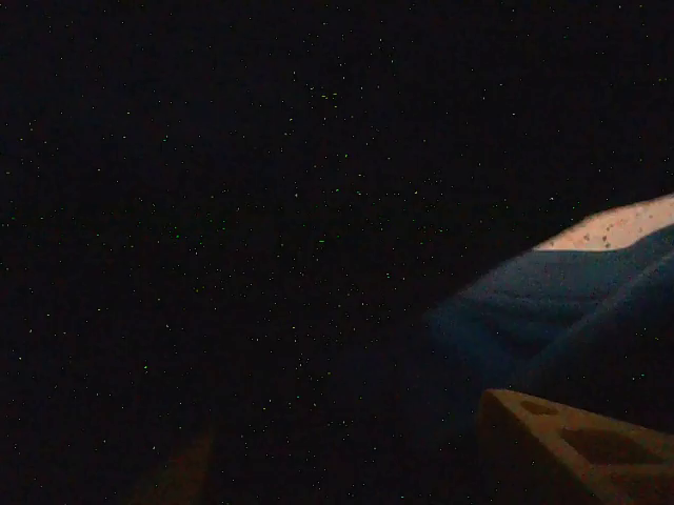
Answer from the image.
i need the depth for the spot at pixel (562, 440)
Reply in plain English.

In camera coordinates, the spot at pixel (562, 440) has a depth of 6.6 centimetres.

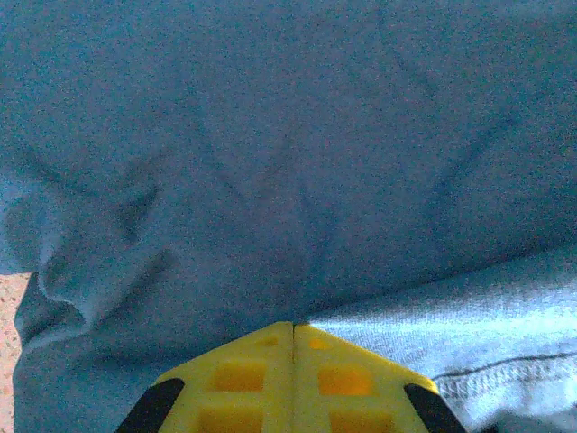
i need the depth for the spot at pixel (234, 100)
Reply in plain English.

In camera coordinates, the spot at pixel (234, 100) has a depth of 14.7 centimetres.

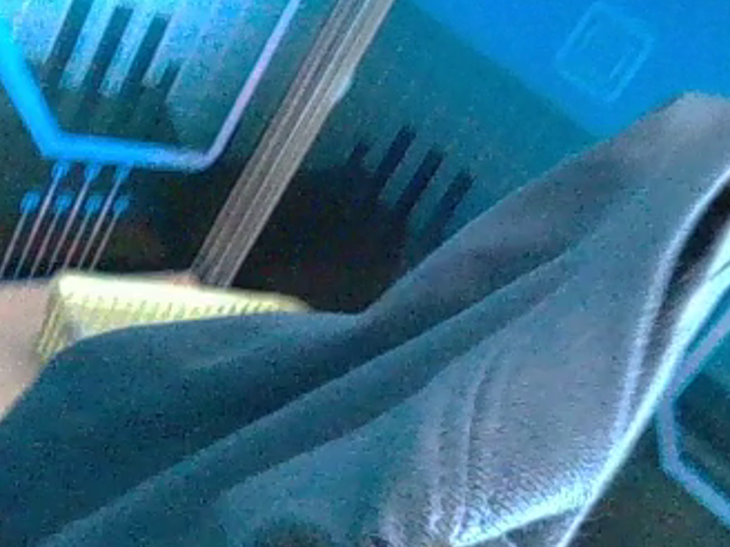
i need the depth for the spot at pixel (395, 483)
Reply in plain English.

In camera coordinates, the spot at pixel (395, 483) has a depth of 9.0 centimetres.

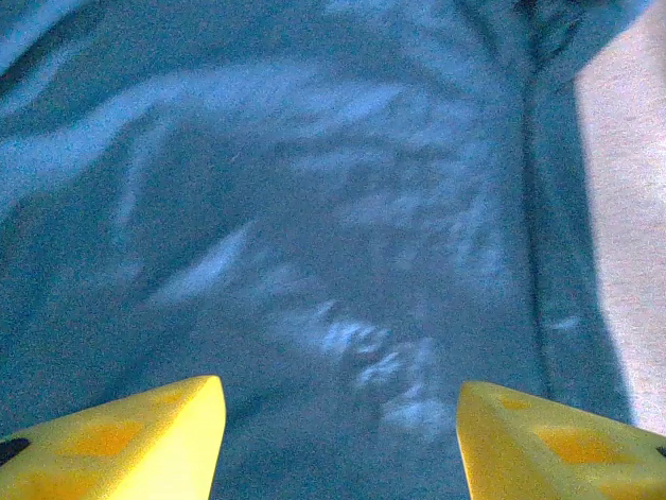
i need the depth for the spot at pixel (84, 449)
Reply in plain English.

In camera coordinates, the spot at pixel (84, 449) has a depth of 6.7 centimetres.

